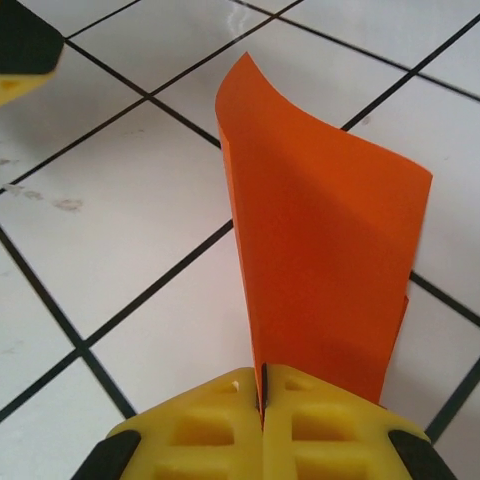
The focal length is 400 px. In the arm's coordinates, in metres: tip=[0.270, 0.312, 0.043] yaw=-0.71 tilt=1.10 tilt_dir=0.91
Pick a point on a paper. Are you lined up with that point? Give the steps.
Paper: pixel (325, 240)
Spot straight below the gripper: (274, 421)
Offset right in the picture ≈ 0.022 m
Offset up in the picture ≈ 0.061 m
Picture right, in the arm's axes = (cos(yaw), sin(yaw)) = (cos(-0.71), sin(-0.71)) = (0.758, -0.652)
Picture up, in the arm's axes = (-sin(yaw), cos(yaw)) = (0.652, 0.758)
Move = offset right · picture right + offset up · picture up = 0.022 · (0.758, -0.652) + 0.061 · (0.652, 0.758) = (0.056, 0.032) m
Goal = tip + move = (0.270, 0.312) + (0.056, 0.032) = (0.326, 0.344) m
Distance to move = √(0.056² + 0.032²) = 0.064 m
Lined up (within 0.02 m)? 0.064 ≥ 0.02, so no
